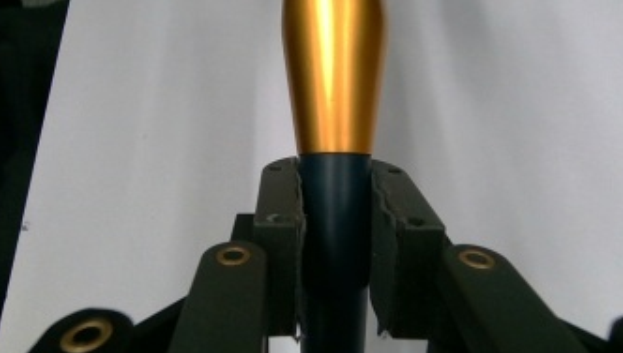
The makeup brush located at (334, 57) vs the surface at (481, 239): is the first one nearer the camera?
Yep.
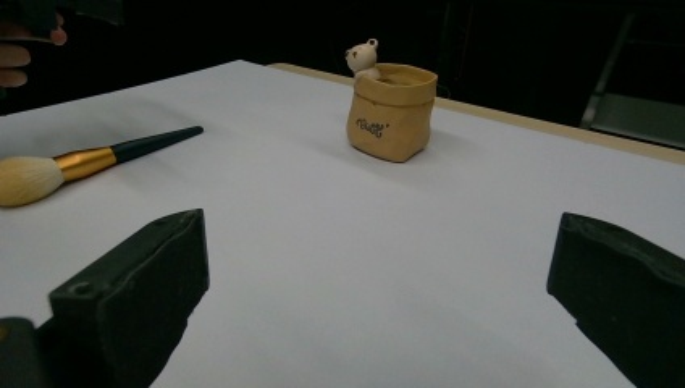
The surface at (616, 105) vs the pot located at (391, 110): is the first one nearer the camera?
Nope.
